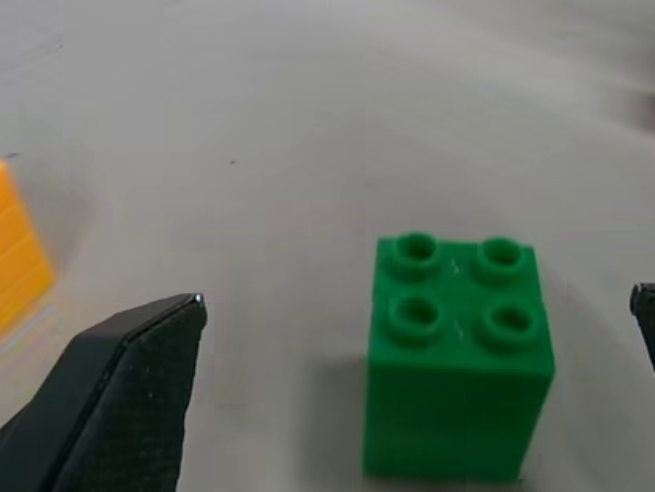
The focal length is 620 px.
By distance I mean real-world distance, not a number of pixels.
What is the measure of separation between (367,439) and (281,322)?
1.70 inches

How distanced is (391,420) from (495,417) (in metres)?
0.017

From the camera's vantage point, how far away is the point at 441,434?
10.5 cm

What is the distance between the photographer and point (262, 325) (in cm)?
14.4

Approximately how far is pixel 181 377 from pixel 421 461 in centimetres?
4.8

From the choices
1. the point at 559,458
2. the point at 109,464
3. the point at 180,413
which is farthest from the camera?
the point at 559,458

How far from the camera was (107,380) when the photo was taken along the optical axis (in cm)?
6.9

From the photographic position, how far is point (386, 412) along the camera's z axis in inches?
4.06

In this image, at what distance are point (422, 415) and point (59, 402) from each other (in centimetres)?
5.9

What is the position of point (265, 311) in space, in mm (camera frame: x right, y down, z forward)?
(-15, 15, 147)

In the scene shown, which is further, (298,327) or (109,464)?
(298,327)

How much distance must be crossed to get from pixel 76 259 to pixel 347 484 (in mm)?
96

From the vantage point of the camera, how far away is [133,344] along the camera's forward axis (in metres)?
0.076

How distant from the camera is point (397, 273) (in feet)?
0.359

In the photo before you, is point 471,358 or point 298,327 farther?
point 298,327

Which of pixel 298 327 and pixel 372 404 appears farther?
pixel 298 327

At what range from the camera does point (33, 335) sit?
5.77 inches

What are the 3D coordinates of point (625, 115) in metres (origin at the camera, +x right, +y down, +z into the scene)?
(0.104, -0.045, 0.213)

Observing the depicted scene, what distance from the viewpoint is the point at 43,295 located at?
157mm

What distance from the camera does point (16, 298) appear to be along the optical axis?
0.150 meters

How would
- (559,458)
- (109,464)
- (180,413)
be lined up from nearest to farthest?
(109,464)
(180,413)
(559,458)

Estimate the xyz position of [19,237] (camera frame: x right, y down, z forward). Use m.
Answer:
(-0.070, -0.002, 0.146)

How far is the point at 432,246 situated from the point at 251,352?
5.0 cm
